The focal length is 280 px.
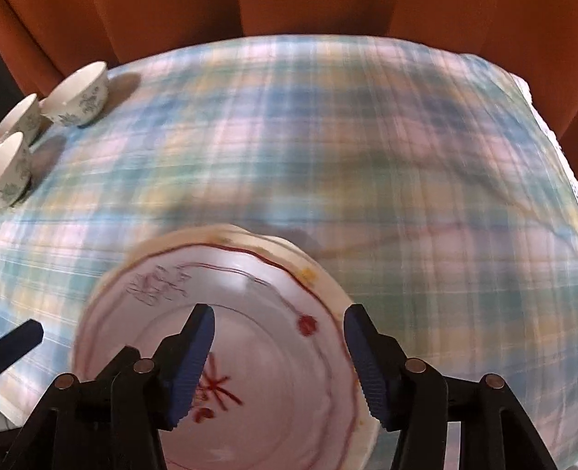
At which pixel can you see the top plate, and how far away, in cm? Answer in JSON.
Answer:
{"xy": [262, 383], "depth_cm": 15.0}

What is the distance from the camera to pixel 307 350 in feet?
0.471

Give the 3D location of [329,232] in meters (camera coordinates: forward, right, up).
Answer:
(0.220, 0.032, 0.002)

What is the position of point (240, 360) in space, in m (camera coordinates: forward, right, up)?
(0.157, -0.028, -0.075)

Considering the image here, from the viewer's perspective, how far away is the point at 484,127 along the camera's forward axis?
0.901 ft

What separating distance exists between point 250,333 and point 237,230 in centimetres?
6.8

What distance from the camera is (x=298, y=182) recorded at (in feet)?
0.804

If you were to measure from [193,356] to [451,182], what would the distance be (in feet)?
0.811

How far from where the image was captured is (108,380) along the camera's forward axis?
0.224ft

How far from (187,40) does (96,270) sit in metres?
0.408

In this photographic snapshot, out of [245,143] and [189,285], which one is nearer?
[189,285]

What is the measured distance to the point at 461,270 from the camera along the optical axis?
19.7cm

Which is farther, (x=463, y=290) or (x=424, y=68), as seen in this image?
(x=424, y=68)

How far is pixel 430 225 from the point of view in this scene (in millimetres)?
216

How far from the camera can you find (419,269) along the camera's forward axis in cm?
20.1

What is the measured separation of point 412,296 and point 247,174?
0.571 ft

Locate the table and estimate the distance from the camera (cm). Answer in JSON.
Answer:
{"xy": [372, 153], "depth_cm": 25.5}

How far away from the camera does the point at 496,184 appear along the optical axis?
23.3cm

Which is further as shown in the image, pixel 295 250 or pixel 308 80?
pixel 308 80
